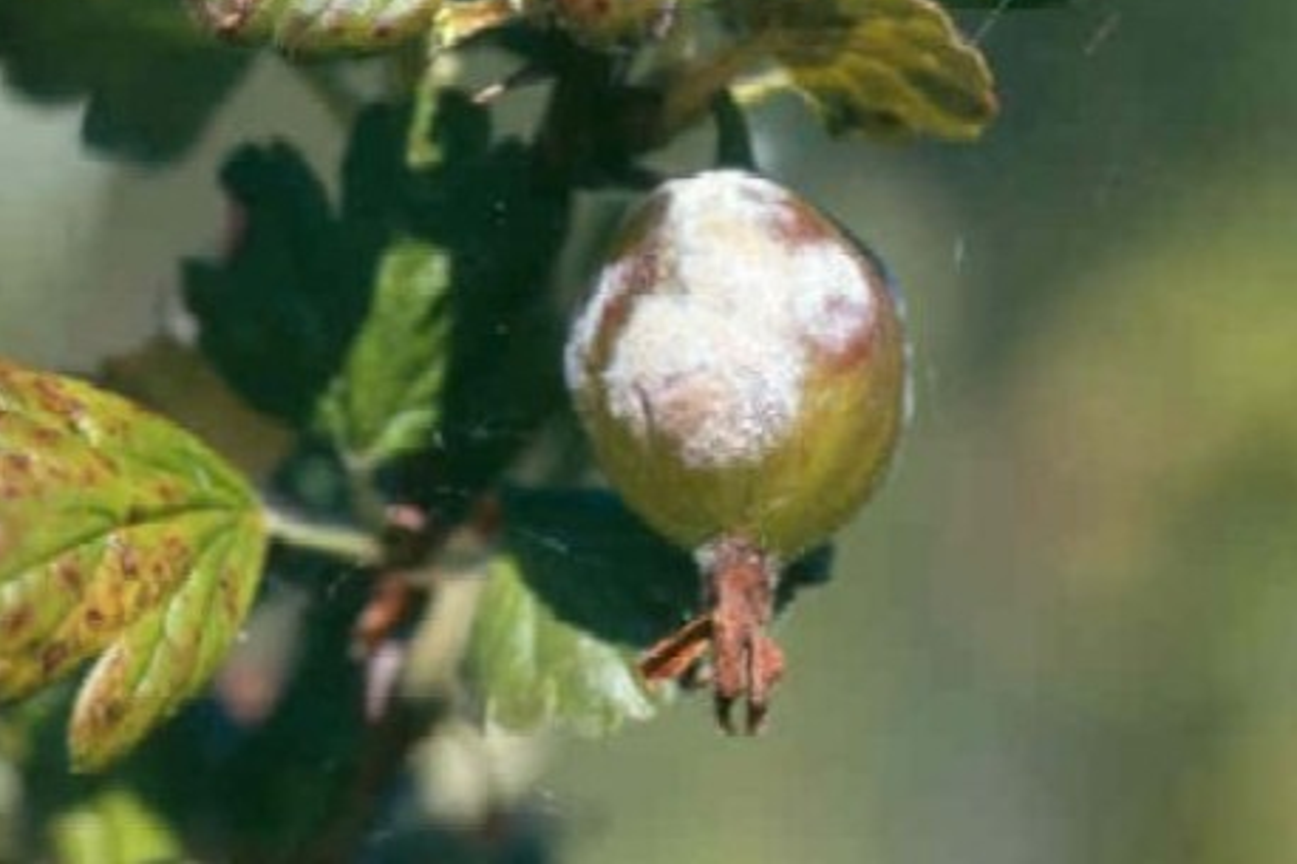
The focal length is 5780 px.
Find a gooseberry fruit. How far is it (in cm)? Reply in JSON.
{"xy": [740, 398], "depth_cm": 25.9}
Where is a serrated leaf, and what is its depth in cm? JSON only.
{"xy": [72, 548], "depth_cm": 26.1}
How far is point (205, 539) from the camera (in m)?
0.268
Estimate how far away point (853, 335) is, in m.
0.259
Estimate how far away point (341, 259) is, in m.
0.283
